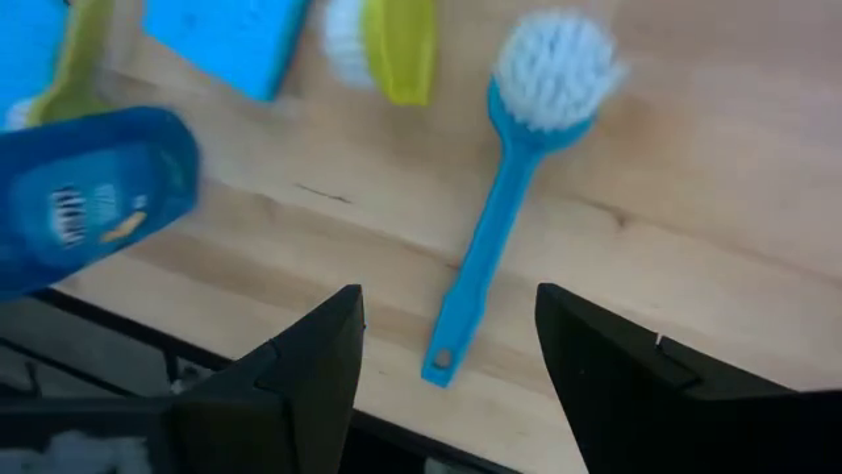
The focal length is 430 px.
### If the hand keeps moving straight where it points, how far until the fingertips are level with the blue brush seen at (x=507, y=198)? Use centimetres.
About 7.9cm, forward only.

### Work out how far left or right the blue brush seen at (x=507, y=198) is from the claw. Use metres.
Just about 0.026m right.

